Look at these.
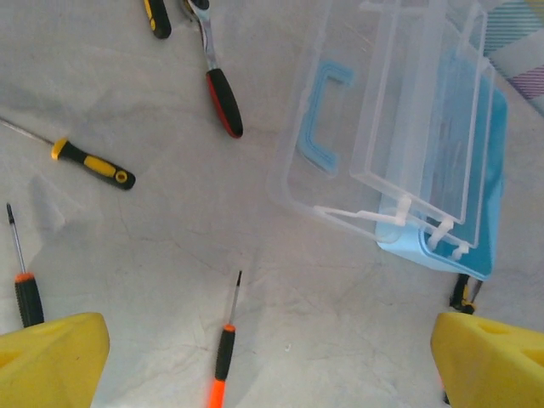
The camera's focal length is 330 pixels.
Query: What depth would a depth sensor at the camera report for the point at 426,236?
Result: 0.352 metres
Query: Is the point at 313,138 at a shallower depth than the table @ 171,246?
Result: no
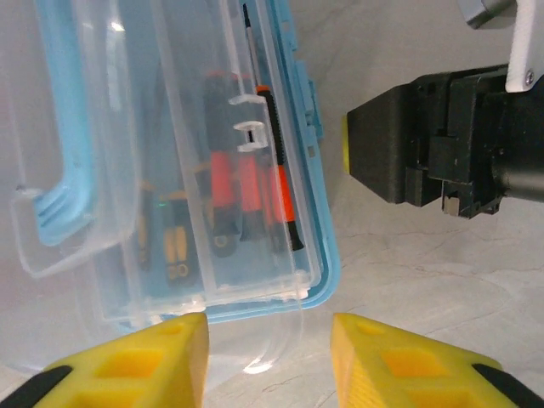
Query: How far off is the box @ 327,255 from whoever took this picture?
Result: 0.198 metres
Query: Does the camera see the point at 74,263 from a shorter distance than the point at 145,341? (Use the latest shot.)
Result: no
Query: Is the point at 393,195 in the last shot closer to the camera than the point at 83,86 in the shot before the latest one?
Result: yes
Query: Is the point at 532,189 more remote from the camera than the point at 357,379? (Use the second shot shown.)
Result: yes
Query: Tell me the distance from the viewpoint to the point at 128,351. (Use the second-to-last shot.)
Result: 0.264 metres
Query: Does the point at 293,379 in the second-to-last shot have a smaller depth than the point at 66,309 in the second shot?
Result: no
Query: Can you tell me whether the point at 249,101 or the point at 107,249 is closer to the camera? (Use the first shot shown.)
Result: the point at 107,249
